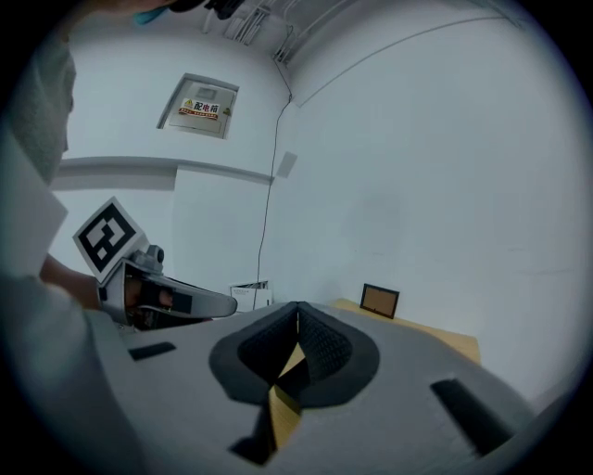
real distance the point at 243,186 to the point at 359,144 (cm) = 75.6
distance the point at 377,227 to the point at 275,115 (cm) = 117.1
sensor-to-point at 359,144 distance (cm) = 57.5
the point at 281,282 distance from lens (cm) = 105.4
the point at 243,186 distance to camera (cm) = 90.5
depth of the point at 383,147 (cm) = 48.6
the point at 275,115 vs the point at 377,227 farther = point at 275,115
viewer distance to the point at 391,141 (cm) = 45.5
